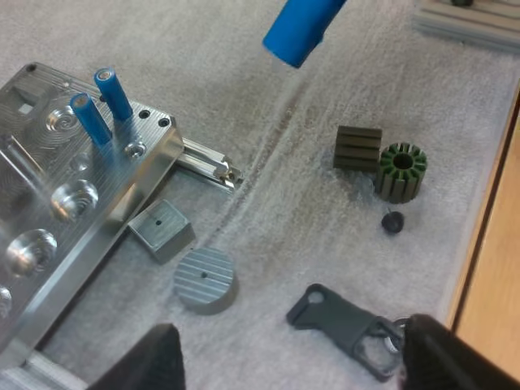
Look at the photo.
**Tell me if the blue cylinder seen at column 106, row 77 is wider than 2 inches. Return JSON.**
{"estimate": false}

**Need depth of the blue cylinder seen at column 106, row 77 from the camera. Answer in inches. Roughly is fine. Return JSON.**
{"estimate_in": 16}

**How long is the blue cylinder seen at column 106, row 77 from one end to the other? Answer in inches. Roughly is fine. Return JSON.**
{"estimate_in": 2}

